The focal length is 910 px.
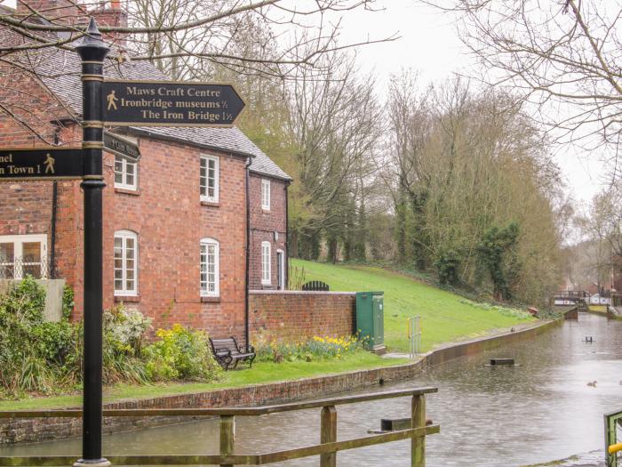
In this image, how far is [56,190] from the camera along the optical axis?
65.7ft

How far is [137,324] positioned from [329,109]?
3637cm

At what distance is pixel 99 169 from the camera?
19.6 ft

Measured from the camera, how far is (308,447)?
7.93 meters

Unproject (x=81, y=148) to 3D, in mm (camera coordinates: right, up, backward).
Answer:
(-1529, 568, -6051)

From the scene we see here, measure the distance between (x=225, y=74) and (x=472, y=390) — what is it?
17413mm

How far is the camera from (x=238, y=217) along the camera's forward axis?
82.9 feet

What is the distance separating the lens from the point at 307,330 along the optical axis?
1057 inches

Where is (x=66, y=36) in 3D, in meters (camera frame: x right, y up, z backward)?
(-5.56, 4.48, -20.64)

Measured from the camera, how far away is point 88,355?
5.77 m

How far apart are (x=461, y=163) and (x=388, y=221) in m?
8.90

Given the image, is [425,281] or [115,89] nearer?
[115,89]

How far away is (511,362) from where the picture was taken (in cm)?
2834

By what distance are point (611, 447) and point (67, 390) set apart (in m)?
11.4

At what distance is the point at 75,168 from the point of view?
6.06m

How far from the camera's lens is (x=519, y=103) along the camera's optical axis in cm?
1261

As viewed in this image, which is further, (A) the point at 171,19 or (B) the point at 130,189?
(B) the point at 130,189

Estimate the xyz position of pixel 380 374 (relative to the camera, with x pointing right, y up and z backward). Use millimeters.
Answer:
(1753, -3529, -22844)

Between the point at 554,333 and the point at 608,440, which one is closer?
the point at 608,440

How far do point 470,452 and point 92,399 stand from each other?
8015 mm

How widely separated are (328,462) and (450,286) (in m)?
52.5

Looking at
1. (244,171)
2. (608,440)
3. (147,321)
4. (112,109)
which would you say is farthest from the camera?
(244,171)

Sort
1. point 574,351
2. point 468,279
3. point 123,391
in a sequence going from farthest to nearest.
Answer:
point 468,279
point 574,351
point 123,391
